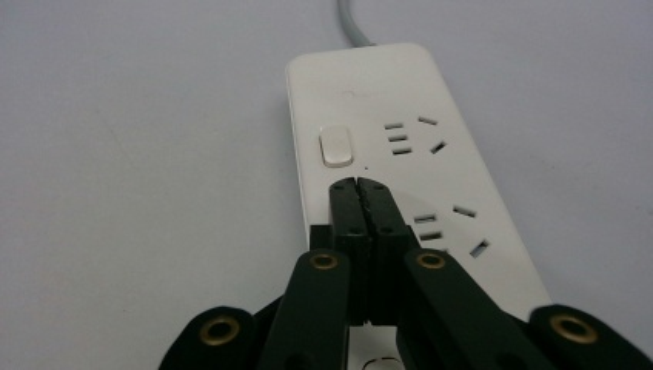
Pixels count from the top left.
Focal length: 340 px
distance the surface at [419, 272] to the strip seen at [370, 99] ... 9.4cm.
